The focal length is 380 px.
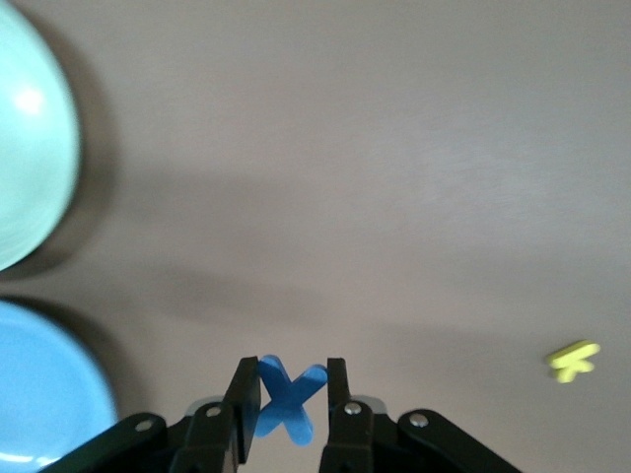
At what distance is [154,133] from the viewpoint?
0.27m

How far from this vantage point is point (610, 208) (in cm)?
28.0

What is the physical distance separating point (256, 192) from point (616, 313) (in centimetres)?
29.2

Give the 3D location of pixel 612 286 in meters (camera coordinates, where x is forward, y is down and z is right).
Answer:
(0.290, 0.037, 0.227)

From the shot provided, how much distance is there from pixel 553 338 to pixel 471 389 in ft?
0.25

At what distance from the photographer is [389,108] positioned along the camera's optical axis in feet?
0.88

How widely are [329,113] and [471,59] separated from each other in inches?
4.13

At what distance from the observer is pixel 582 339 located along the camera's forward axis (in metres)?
0.30

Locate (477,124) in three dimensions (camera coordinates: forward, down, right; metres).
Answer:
(0.270, -0.081, 0.114)

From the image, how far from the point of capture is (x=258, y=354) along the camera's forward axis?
299 millimetres

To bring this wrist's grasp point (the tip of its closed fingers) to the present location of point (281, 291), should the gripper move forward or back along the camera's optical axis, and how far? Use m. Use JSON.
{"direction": "forward", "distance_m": 0.127}

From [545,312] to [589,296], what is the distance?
3.5cm

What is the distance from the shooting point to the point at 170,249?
0.937 feet

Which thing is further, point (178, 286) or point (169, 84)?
point (178, 286)

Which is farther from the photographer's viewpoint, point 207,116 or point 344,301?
point 344,301

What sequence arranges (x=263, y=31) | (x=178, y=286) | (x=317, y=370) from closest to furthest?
(x=317, y=370) → (x=263, y=31) → (x=178, y=286)

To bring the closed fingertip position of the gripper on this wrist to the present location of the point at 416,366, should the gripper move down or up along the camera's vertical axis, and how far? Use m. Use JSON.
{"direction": "down", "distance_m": 0.041}

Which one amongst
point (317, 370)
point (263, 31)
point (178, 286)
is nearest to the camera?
point (317, 370)

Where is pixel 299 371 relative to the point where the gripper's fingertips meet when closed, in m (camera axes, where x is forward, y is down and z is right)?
(0.137, 0.045, -0.004)

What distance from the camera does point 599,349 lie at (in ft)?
0.98

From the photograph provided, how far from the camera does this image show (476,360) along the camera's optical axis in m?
0.30

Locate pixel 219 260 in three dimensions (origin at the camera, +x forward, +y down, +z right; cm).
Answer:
(28.7, 1.7, -7.4)

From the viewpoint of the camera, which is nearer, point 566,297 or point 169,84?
point 169,84

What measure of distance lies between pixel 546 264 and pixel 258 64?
257 millimetres

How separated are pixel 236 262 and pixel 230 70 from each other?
137mm

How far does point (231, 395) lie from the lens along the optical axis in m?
0.13

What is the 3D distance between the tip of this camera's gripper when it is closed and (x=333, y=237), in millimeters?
135
